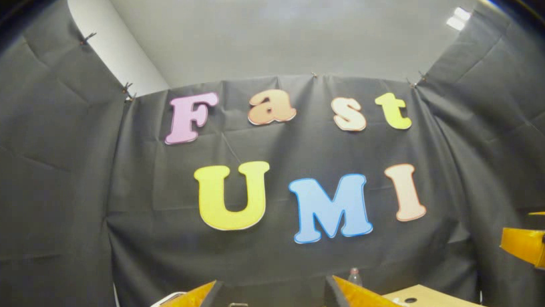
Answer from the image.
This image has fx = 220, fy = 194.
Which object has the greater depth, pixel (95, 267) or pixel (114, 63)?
pixel (114, 63)
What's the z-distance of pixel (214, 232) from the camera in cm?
86.4
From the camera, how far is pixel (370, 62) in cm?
225.5
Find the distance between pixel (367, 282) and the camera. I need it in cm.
74.3
